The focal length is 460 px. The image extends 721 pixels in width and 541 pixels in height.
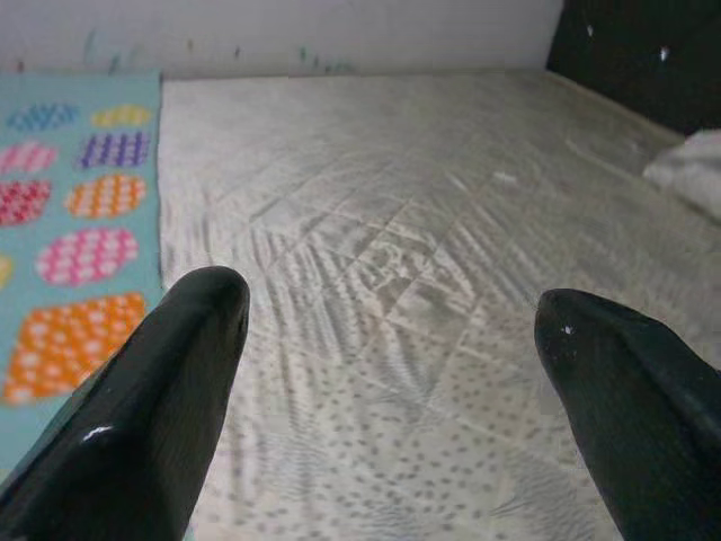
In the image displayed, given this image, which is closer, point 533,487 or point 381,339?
point 533,487

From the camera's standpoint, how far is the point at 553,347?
9.5 centimetres

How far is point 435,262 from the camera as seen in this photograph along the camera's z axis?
68.5cm

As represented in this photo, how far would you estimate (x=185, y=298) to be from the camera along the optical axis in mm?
83

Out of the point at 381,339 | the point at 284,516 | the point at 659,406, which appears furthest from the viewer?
the point at 381,339

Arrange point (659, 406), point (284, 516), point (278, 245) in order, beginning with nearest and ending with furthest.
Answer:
point (659, 406) → point (284, 516) → point (278, 245)

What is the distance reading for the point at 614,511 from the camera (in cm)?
7.6

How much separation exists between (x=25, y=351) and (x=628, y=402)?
606mm

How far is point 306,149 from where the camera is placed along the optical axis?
0.940m

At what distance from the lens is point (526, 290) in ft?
2.139

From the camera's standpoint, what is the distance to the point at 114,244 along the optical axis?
2.162 ft

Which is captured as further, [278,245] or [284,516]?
[278,245]

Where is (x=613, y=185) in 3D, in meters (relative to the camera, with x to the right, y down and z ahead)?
(0.506, -0.172, 0.937)

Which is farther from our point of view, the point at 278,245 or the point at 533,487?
the point at 278,245

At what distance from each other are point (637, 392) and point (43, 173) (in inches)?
37.46

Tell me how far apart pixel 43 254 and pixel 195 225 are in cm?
20.3

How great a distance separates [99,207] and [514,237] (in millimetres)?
668

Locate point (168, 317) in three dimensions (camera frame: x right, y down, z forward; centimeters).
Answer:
(-3.3, 0.8, 7.7)

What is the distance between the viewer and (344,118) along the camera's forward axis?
3.552 ft

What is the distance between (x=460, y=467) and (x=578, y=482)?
114 millimetres

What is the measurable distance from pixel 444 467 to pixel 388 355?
143 millimetres

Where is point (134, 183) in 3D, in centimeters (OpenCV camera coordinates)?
(-39.9, -14.9, 78.8)

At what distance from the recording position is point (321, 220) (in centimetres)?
74.8
